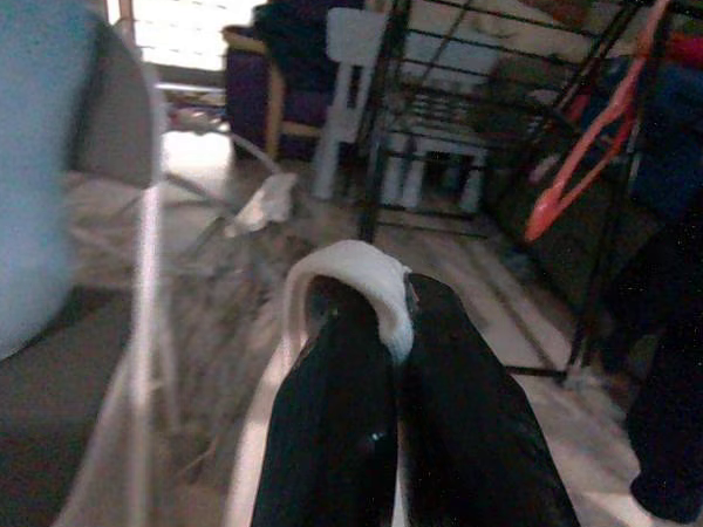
So how far away from us is the spot at pixel x=54, y=454 in this picture?
a) 1.371 m
b) 0.723 m
c) 0.382 m
d) 2.599 m
Answer:
c)
What's the 3D distance the spot at pixel x=99, y=72 to the spot at pixel x=428, y=340?
a) 0.333 m
b) 0.489 m
Answer:
b)
Which is nearest the camera out of the spot at pixel x=4, y=478 and the spot at pixel x=586, y=335?
a) the spot at pixel x=4, y=478
b) the spot at pixel x=586, y=335
Answer:
a)
What's the camera depth reading for the spot at pixel x=88, y=50?
a) 0.385 m
b) 0.667 m
Answer:
a)
Please determine whether the spot at pixel x=99, y=72 is closer to the camera than the spot at pixel x=428, y=340.
a) No
b) Yes
Answer:
a)
